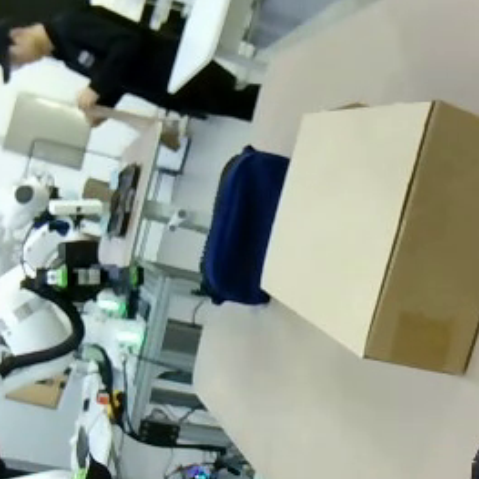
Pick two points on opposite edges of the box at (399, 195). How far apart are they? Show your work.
Actual span ~ 18.0 cm
Endpoints: (357, 353), (424, 103)
Apparent span = sqrt((424 - 357)**2 + (353 - 103)**2) = 259 px
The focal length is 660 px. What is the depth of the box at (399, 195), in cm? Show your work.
Distance = focal length * actual span / apparent span = 660 * 18.0 / 259 = 45.9 cm
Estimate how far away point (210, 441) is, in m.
2.54
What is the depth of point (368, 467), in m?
0.57
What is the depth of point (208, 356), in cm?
110.5
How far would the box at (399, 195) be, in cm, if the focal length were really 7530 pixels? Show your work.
Distance = focal length * actual span / apparent span = 7530 * 18.0 / 259 = 523.3 cm
